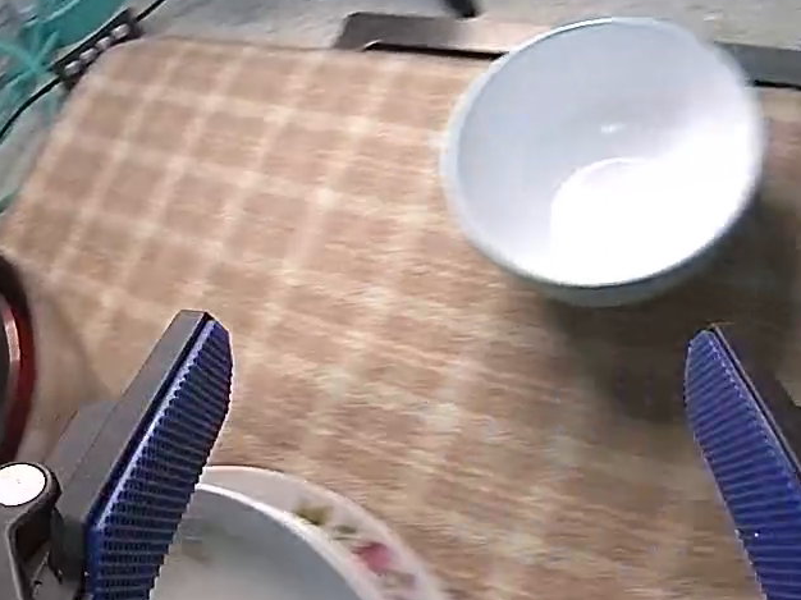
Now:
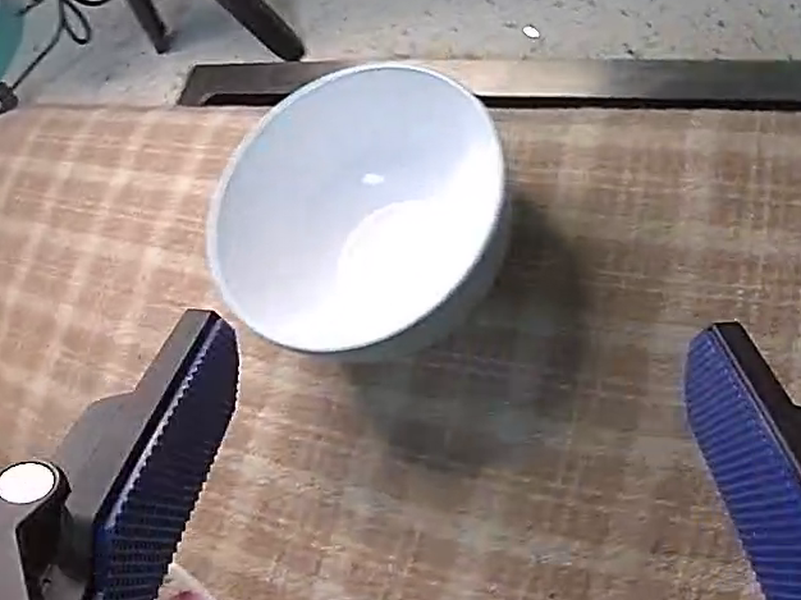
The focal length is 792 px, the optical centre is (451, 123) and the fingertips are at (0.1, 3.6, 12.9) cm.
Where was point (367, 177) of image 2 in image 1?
[606, 126]
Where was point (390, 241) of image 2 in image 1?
[616, 192]
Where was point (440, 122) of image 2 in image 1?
[690, 78]
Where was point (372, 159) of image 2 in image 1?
[614, 109]
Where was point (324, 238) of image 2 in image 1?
[547, 184]
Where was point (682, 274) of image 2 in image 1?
out of view
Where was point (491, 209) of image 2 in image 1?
[746, 163]
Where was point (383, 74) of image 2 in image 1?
[627, 29]
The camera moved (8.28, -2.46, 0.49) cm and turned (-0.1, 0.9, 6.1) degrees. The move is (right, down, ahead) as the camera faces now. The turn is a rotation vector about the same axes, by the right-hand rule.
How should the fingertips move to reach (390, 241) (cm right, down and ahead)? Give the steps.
In image 1: (616, 192)
Lens distortion: small
With the camera's turn undone = (616, 192) rotated by (0.1, -0.9, -6.1) degrees = (609, 173)
Disparity in x = 609 - 390 = 219 px
Pixels from centre = 609 - 451 = 158 px
Depth = (focal length · move right - pixels from centre · move ahead) / disparity = (792 · 8.28 - 158 · 0.49) / 219 = (6557.76 - 77.42) / 219 = 6480.34 / 219 = 29.6 cm
Right of the camera = (x - centre x) · depth / focal length = (390 - 451) · 29.6 / 792 = -2.3 cm
Down from the camera = (y - centre y) · depth / focal length = (241 - 123) · 29.6 / 792 = 4.4 cm
Offset = (right, down, depth) - fingertips = (-2.3, 4.4, 29.6) - (0.1, 3.6, 12.9) = (-2.4, 0.8, 16.7) cm
Between the fingers? no
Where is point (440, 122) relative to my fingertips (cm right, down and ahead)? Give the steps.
In image 1: (690, 78)
Lens distortion: small
With the camera's turn undone = (690, 78) rotated by (0.1, -0.9, -6.1) degrees = (670, 52)
Disparity in x = 670 - 440 = 230 px
Pixels from centre = 670 - 451 = 219 px
Depth = (focal length · move right - pixels from centre · move ahead) / disparity = (792 · 8.28 - 219 · 0.49) / 230 = (6557.76 - 107.31) / 230 = 6450.45 / 230 = 28.0 cm
Right of the camera = (x - centre x) · depth / focal length = (440 - 451) · 28.0 / 792 = -0.4 cm
Down from the camera = (y - centre y) · depth / focal length = (122 - 123) · 28.0 / 792 = 0.0 cm
Offset = (right, down, depth) - fingertips = (-0.4, 0.0, 28.0) - (0.1, 3.6, 12.9) = (-0.5, -3.6, 15.1) cm
Between the fingers? no
